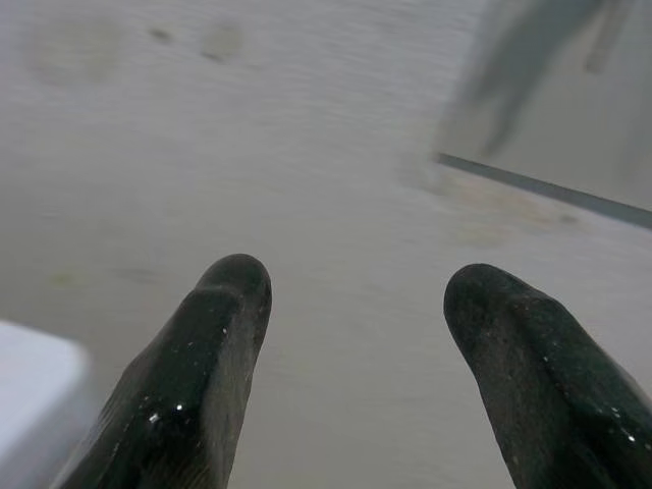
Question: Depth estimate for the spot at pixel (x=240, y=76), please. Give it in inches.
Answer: Roughly 9.7 in.

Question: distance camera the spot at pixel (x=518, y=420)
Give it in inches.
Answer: Roughly 2.9 in.

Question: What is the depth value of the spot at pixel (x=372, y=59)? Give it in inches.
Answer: Roughly 9.0 in.

